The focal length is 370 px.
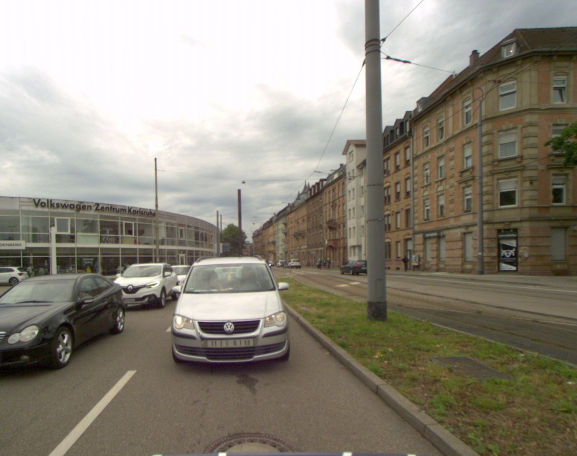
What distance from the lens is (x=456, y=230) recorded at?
34461mm

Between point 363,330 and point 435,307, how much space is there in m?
5.60

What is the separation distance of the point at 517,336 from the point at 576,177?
2721 cm

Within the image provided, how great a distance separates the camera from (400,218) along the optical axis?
4474cm

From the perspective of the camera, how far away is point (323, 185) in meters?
75.4

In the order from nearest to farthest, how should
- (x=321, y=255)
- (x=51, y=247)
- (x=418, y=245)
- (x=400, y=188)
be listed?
(x=51, y=247) < (x=418, y=245) < (x=400, y=188) < (x=321, y=255)

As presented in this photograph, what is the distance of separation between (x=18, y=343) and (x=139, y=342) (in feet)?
10.0

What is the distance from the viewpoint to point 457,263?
34076mm

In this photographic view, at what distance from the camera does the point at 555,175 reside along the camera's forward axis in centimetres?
3023

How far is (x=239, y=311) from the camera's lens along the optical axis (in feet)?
17.0

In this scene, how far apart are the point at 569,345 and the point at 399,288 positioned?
41.4 feet

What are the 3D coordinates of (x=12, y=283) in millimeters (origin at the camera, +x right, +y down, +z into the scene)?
(-20816, 4055, 24282)

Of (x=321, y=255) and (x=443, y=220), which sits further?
(x=321, y=255)

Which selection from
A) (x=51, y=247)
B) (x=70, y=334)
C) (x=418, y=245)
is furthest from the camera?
(x=418, y=245)

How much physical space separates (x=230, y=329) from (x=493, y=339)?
19.3 feet

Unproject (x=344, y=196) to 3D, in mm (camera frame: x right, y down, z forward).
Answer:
(8143, -4744, 62849)

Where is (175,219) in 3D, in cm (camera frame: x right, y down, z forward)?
(-1346, -101, 4196)

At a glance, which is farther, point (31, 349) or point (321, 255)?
point (321, 255)

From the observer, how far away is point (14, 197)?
2762cm

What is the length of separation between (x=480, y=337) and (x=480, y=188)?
25.1 m

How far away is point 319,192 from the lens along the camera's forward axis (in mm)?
76917

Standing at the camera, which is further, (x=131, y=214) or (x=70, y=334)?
(x=131, y=214)

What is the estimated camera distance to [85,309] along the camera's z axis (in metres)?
5.70
